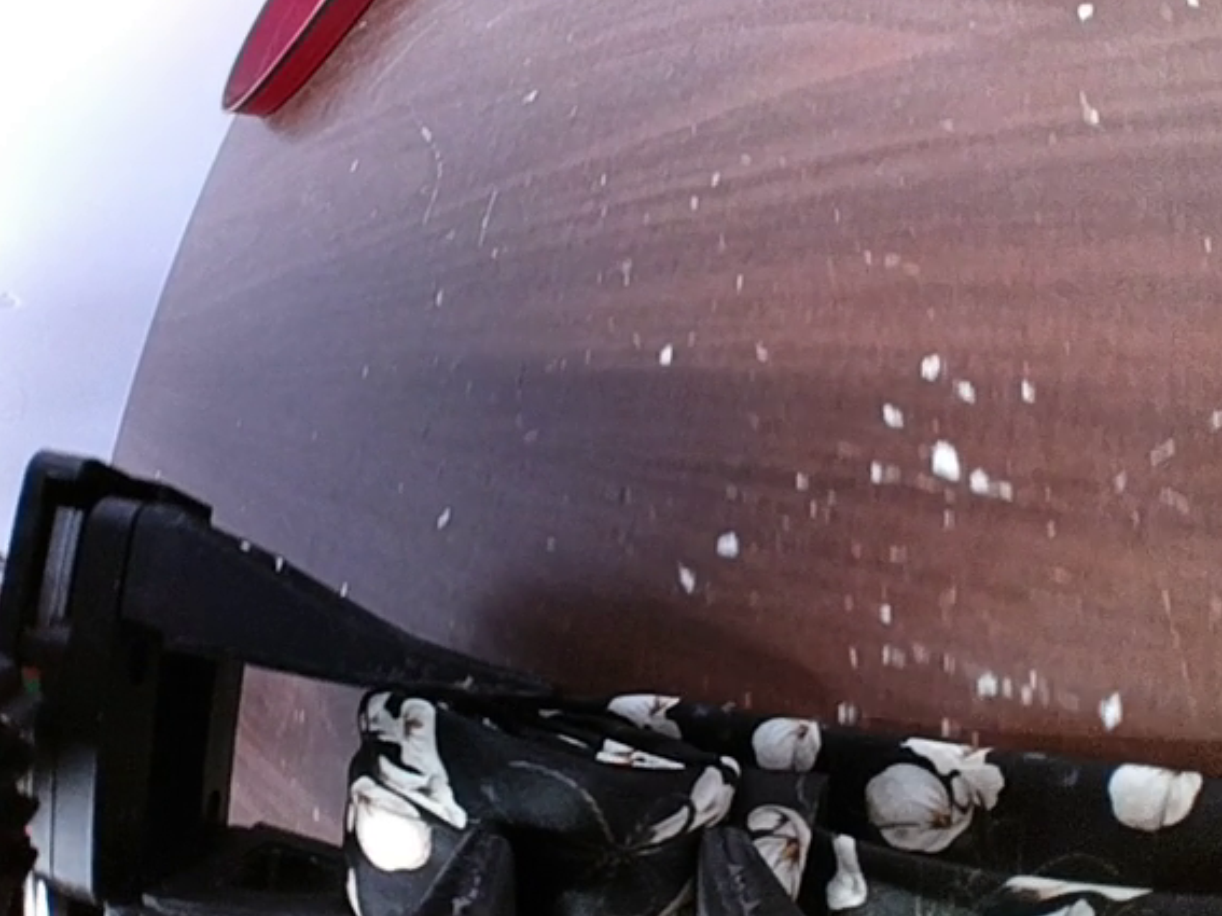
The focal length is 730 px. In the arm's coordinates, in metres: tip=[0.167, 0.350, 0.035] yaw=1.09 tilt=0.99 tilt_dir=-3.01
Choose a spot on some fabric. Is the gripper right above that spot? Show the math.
Fabric: pixel (945, 865)
Going straight down, the gripper lands at: (605, 865)
Offset right in the image ≈ 0.041 m
Offset up in the image ≈ -0.003 m
Image right, in the arm's axes = (cos(yaw), sin(yaw)) = (cos(1.09), sin(1.09)) = (0.462, 0.887)
Image up, in the arm's axes = (-sin(yaw), cos(yaw)) = (-0.887, 0.462)
Move = offset right * image right + offset up * image up = 0.041 * (0.462, 0.887) + (-0.003) * (-0.887, 0.462) = (0.022, 0.035) m
Target = tip + move = (0.167, 0.350) + (0.022, 0.035) = (0.189, 0.385) m
Distance to move = sqrt(0.022^2 + 0.035^2) = 0.041 m
Lined up (within 0.02 m)? 0.041 >= 0.02, so no
